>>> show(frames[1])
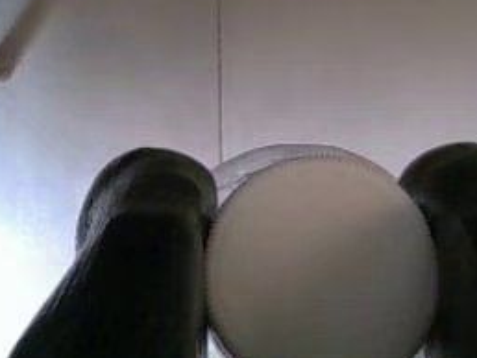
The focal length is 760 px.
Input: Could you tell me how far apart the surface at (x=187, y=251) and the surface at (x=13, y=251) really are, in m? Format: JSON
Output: {"value_m": 0.678}
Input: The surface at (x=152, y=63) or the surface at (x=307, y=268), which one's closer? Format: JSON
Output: {"value": "surface at (x=307, y=268)"}
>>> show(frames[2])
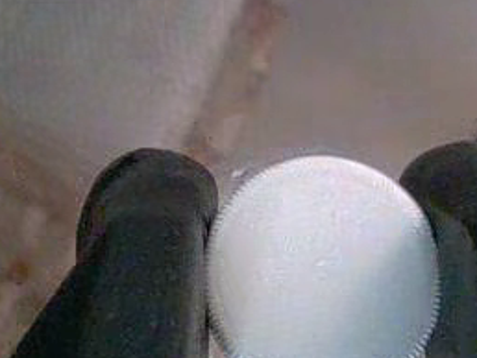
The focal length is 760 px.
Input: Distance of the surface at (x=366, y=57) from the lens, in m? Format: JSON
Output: {"value_m": 0.625}
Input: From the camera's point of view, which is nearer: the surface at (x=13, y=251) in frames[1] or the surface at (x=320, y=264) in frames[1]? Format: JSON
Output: {"value": "surface at (x=320, y=264) in frames[1]"}
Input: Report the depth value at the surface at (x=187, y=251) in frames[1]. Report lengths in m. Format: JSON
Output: {"value_m": 0.081}
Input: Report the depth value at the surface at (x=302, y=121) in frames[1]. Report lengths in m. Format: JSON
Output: {"value_m": 0.657}
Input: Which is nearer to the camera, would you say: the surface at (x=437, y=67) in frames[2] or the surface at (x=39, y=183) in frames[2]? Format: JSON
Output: {"value": "surface at (x=437, y=67) in frames[2]"}
